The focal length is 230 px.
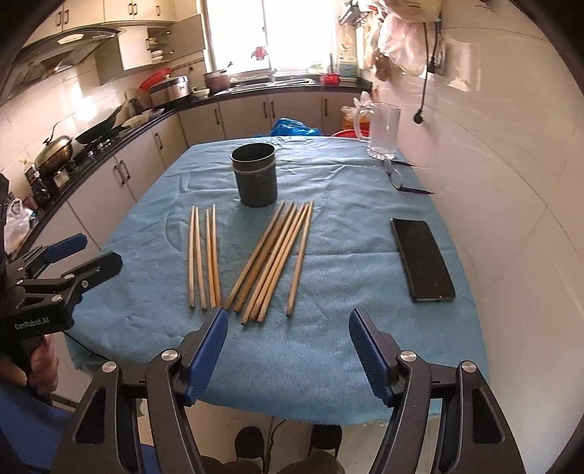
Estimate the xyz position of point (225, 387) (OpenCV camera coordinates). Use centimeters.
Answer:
(-6.7, 14.6, 20.3)

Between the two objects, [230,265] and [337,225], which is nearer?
[230,265]

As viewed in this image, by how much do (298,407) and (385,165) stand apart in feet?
1.754

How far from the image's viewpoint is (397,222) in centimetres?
35.2

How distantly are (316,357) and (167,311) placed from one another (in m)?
0.205

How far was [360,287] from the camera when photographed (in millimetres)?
283

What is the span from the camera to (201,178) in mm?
516

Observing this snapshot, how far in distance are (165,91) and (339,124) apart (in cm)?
133.5

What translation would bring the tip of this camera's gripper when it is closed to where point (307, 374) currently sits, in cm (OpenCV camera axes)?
(2.0, 9.4, 8.3)

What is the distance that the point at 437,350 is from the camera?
8.25 inches

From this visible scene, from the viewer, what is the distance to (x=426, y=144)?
595mm

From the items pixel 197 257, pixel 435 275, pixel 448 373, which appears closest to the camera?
pixel 448 373

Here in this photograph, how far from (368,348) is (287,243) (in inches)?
10.33

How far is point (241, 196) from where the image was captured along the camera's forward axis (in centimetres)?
41.1

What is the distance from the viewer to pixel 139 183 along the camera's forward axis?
3.616 feet

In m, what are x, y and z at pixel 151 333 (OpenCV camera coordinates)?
(-0.183, 0.109, 0.246)

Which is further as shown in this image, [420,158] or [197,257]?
[420,158]

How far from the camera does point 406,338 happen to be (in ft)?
0.745

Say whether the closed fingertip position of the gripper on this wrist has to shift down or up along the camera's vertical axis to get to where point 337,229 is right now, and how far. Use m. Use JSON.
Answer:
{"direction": "up", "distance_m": 0.073}

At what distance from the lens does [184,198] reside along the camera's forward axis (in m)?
0.458

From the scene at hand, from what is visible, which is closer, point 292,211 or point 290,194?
point 292,211

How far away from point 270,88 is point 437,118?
1161 millimetres

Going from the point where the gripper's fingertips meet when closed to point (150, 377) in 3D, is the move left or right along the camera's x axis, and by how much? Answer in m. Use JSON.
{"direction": "left", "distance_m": 0.050}

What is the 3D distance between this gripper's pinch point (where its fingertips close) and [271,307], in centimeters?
15.0

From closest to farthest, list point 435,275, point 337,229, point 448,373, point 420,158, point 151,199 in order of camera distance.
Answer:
1. point 448,373
2. point 435,275
3. point 337,229
4. point 151,199
5. point 420,158

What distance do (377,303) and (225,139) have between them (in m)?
1.687

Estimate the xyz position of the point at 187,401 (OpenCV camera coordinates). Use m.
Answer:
(-0.035, 0.053, 0.060)
